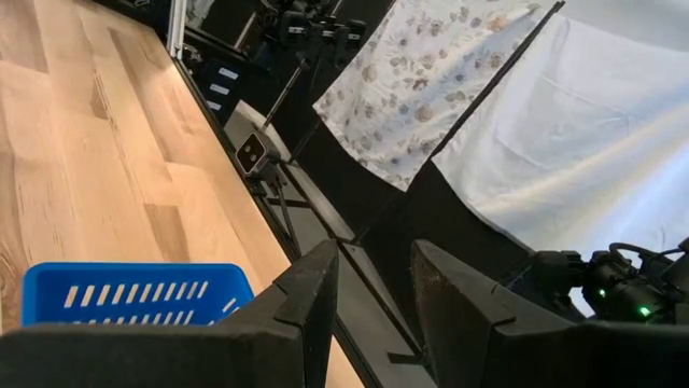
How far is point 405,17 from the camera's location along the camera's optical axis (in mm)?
2485

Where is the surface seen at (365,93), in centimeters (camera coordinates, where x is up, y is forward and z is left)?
(81.4, 274.7, -14.7)

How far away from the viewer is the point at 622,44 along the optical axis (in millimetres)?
1632

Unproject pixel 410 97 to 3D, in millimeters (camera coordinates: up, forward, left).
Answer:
(701, 2466, -452)

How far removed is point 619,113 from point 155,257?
2.026m

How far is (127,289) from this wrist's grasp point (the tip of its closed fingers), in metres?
0.170

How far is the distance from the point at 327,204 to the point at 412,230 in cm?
86.5

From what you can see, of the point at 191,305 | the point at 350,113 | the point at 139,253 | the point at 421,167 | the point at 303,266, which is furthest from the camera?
the point at 350,113

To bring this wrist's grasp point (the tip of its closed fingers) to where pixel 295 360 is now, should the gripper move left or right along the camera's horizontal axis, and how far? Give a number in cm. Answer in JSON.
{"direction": "left", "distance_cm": 1.8}

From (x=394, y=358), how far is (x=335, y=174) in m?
1.577

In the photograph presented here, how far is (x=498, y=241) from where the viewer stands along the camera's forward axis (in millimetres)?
2100

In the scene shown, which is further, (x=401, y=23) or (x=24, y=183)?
(x=401, y=23)

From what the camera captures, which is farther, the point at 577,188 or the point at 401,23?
the point at 401,23

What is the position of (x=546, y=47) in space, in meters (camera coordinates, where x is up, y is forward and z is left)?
(0.794, 1.844, -1.065)

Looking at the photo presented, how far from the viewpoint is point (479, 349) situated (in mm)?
65

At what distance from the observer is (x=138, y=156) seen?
1.160 feet

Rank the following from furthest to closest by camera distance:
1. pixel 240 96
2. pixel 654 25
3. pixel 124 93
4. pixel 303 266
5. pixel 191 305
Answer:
pixel 654 25 → pixel 240 96 → pixel 124 93 → pixel 191 305 → pixel 303 266

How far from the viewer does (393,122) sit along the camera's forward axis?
2.575m

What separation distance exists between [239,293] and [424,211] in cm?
232.1

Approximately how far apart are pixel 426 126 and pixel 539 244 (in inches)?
40.70

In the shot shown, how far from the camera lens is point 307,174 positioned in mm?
3261

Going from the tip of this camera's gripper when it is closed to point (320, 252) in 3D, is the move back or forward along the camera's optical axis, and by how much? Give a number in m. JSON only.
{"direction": "back", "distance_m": 0.017}

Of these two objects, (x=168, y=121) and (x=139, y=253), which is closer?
(x=139, y=253)

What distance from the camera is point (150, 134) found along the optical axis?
0.394 m

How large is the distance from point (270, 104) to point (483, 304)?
3.708m

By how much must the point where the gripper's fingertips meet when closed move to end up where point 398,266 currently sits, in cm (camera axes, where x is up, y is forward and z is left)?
(-49.7, 246.8, -37.4)

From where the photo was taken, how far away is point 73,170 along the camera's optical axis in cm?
28.9
